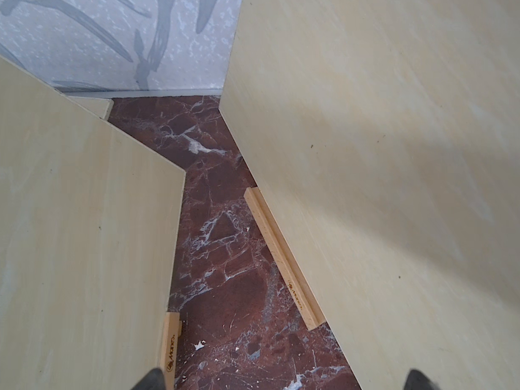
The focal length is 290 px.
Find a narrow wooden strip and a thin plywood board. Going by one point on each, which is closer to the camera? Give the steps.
Narrow wooden strip: pixel (287, 265), depth ≈ 36.2 cm
Thin plywood board: pixel (473, 168), depth ≈ 17.7 cm
Depths: 17.7 < 36.2
Closer to the camera: thin plywood board
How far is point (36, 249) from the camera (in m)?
0.217
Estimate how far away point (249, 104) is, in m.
0.371
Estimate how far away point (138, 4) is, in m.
0.411
